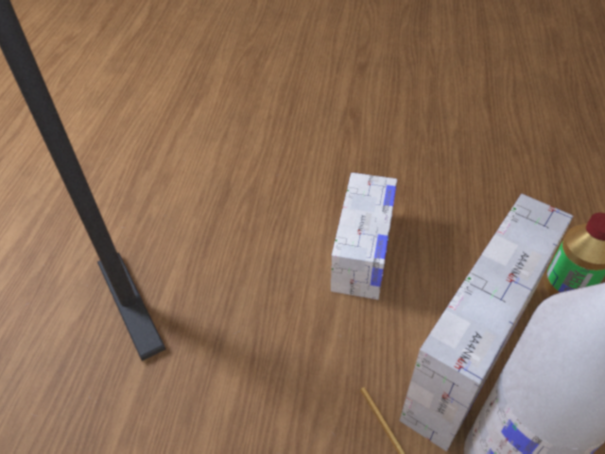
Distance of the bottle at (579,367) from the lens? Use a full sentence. The camera is separated from the bottle at (579,367) by 36.5 cm.
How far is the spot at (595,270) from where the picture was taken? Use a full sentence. The spot at (595,270) lies at roughly 63.4 cm from the camera.
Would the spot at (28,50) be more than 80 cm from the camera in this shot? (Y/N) N
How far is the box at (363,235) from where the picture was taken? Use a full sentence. The camera's distance to the box at (363,235) comes out to 66.6 cm.
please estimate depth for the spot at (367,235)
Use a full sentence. Relative to the camera, the spot at (367,235) sits at a depth of 66.7 cm.
